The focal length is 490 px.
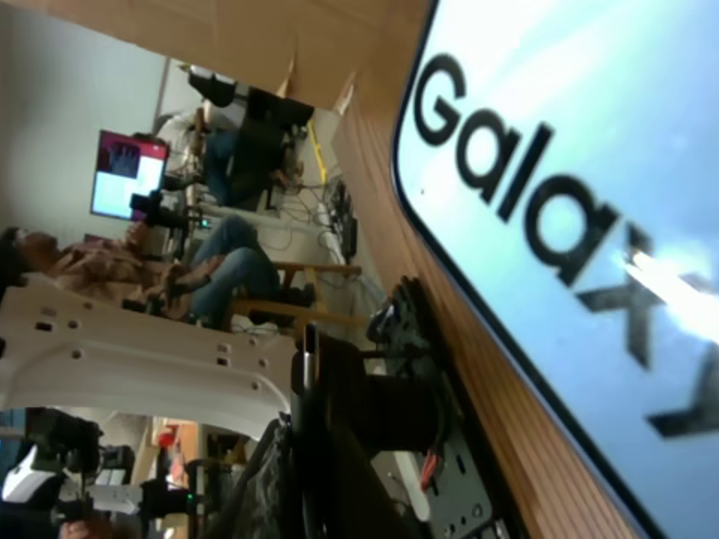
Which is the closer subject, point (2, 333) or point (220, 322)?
point (2, 333)

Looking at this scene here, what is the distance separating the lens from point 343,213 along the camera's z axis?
109.47 inches

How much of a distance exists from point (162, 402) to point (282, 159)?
10.850 feet

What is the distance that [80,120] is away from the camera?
3.232 m

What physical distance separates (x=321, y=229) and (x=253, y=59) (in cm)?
239.2

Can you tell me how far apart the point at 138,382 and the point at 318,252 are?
2859 millimetres

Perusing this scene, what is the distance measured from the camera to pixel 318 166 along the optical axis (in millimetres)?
3334

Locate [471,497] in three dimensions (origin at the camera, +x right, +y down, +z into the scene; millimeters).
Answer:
(85, 176, 380)

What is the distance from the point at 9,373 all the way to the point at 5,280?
0.174ft

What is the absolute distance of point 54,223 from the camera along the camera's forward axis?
10.904 ft

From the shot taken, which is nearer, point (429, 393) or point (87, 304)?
point (87, 304)

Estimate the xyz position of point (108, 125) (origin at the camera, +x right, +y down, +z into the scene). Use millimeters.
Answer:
(-1769, -1020, 3282)

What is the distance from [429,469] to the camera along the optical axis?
0.420 metres

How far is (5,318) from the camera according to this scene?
240 millimetres

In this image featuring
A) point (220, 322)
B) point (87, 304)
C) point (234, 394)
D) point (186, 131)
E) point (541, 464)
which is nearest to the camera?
point (87, 304)

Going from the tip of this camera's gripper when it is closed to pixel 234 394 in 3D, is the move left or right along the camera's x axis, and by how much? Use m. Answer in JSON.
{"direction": "left", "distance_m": 0.072}

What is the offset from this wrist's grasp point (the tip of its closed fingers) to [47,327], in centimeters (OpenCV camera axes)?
(-16.4, -0.3, 15.8)

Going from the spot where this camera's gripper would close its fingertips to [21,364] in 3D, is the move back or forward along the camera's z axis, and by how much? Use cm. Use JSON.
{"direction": "forward", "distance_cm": 14.1}

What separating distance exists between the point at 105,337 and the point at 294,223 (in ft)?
9.999

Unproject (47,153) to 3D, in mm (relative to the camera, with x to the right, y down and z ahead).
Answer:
(-2184, -813, 3220)

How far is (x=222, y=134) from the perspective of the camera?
127.66 inches

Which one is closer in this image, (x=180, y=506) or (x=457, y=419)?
(x=457, y=419)

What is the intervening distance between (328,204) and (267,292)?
1206mm

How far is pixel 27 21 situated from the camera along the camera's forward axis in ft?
9.676

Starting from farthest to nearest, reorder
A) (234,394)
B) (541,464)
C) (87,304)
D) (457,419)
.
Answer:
(457,419) > (541,464) > (234,394) > (87,304)

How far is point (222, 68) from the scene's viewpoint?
71.6 centimetres

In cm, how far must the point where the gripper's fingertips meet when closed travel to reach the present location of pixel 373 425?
28.9
